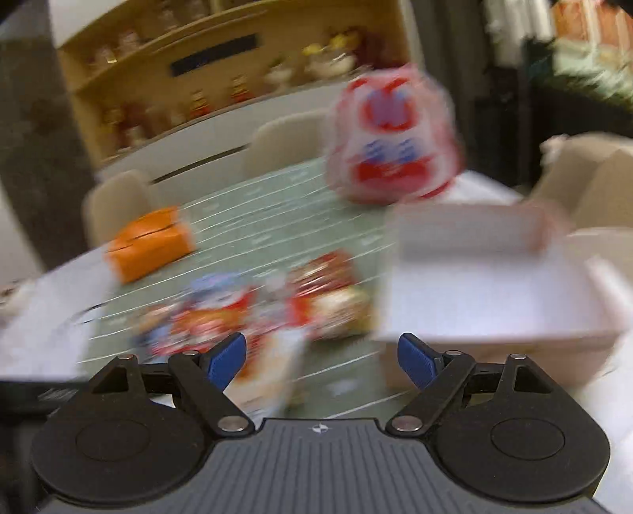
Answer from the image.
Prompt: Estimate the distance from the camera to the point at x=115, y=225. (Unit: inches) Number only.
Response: 43.0

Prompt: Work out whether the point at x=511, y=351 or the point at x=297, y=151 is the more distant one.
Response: point at x=297, y=151

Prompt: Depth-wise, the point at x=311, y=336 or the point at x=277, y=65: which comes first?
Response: point at x=311, y=336

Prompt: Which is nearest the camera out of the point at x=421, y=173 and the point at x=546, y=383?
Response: point at x=546, y=383

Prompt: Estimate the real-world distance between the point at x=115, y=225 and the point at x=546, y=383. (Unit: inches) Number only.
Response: 56.9

